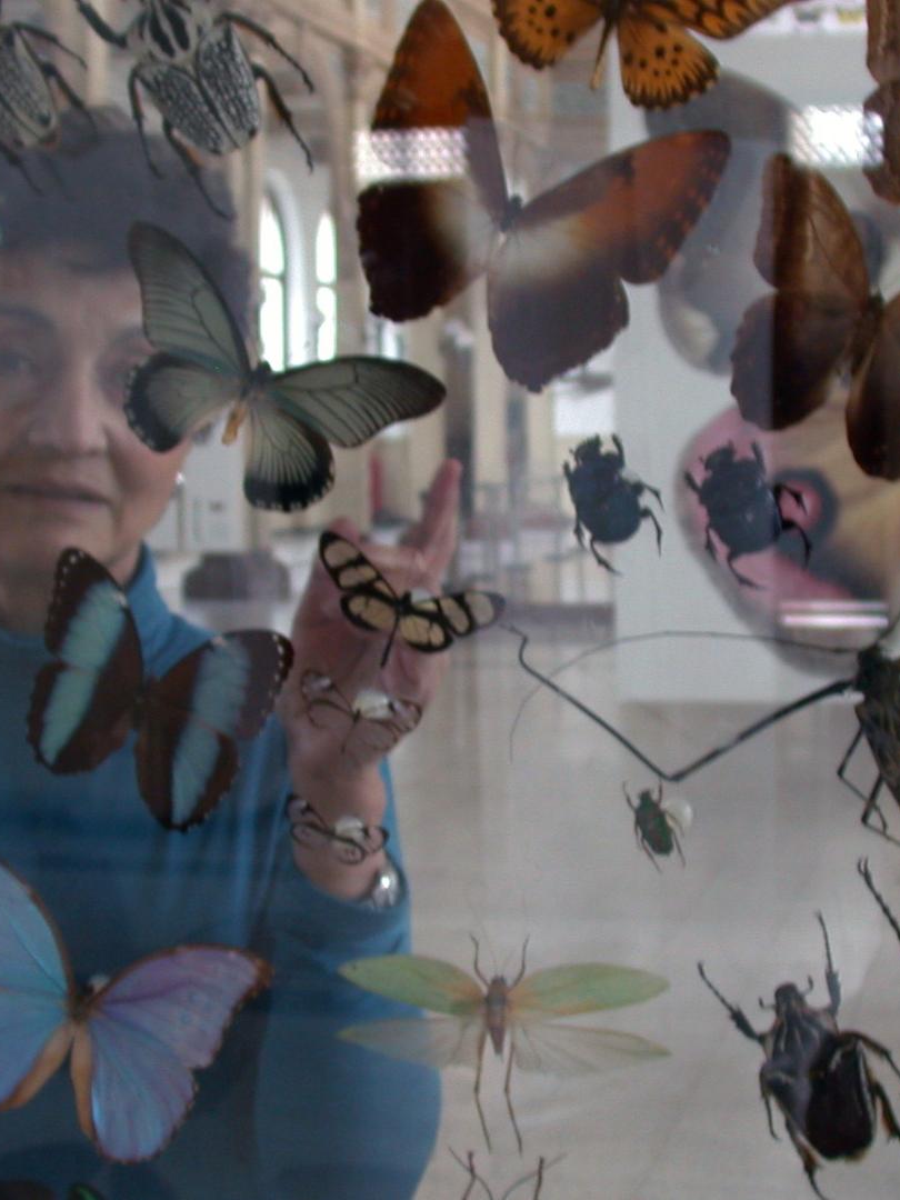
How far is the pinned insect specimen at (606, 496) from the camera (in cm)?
98.8
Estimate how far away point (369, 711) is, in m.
1.03
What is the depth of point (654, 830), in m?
1.00
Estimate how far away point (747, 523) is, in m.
0.98
